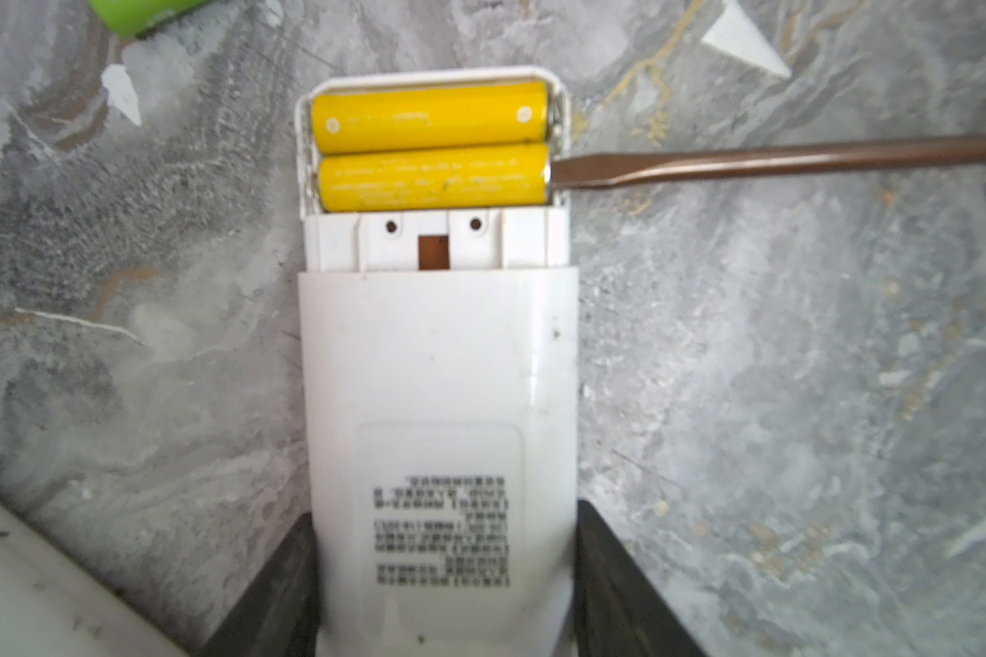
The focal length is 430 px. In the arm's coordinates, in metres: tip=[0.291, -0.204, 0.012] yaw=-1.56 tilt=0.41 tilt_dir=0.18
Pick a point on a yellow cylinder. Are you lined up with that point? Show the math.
Yellow cylinder: at (424, 118)
Spot straight below the gripper: (438, 535)
Error right in the image ≈ -0.001 m
Error up in the image ≈ 0.081 m
Image right, in the arm's axes = (cos(yaw), sin(yaw)) = (cos(-1.56), sin(-1.56)) = (0.011, -1.000)
Image up, in the arm's axes = (-sin(yaw), cos(yaw)) = (1.000, 0.011)
Move = error right × image right + error up × image up = -0.001 × (0.011, -1.000) + 0.081 × (1.000, 0.011) = (0.081, 0.002) m
Goal = tip + move = (0.291, -0.204) + (0.081, 0.002) = (0.372, -0.202) m
Distance to move = √(0.081² + 0.002²) = 0.081 m
Lined up (within 0.02 m)? 0.081 ≥ 0.02, so no
